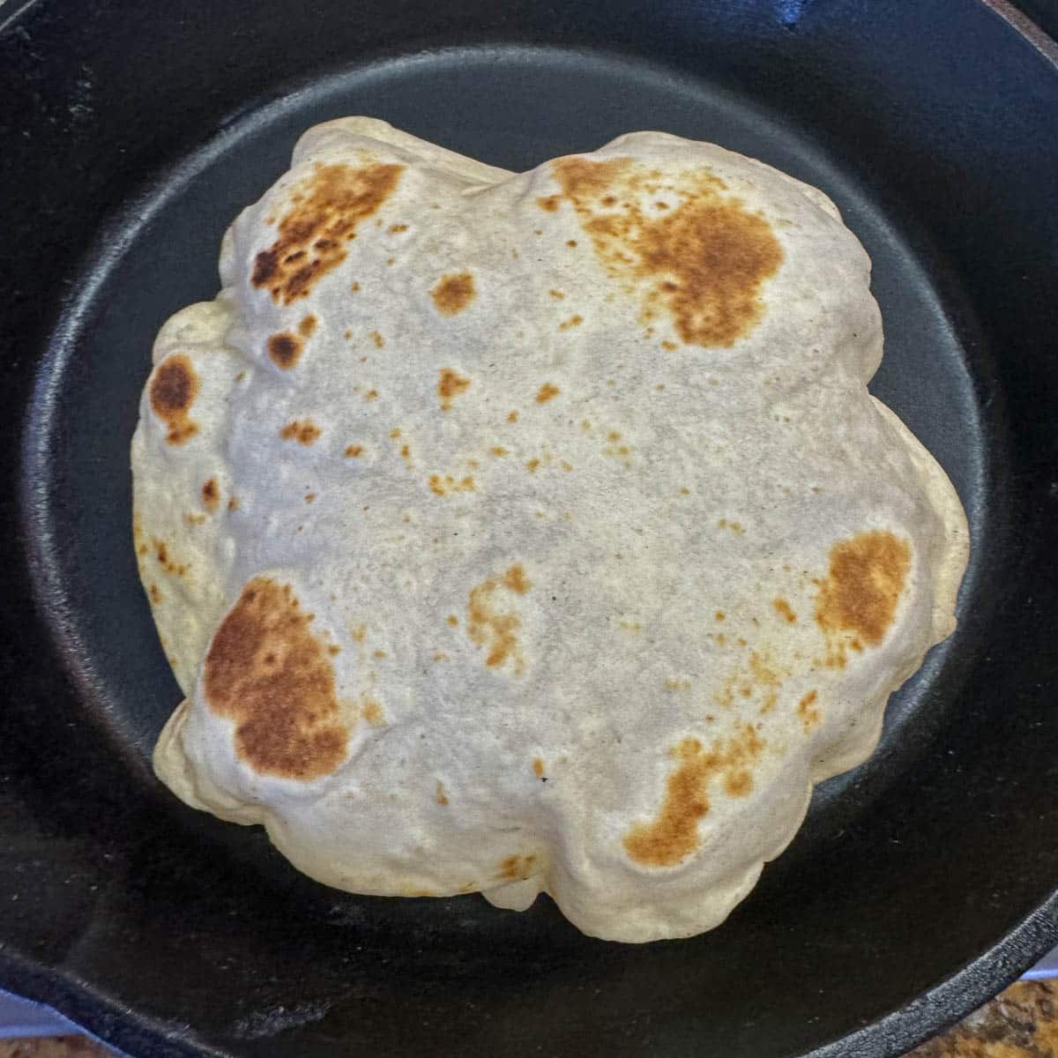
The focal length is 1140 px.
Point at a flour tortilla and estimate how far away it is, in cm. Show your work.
Location: (532, 524)
Edges: (145, 397), (920, 651)
Size in the image = √((920 - 145)² + (651 - 397)²) = 816 px
Actual size ≈ 18.5 cm
Depth = focal length · actual size / size in the image = 1140 · 18.5 / 816 = 25.8 cm
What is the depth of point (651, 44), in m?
0.323
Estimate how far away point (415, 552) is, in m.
0.252
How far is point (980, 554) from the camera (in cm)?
30.8
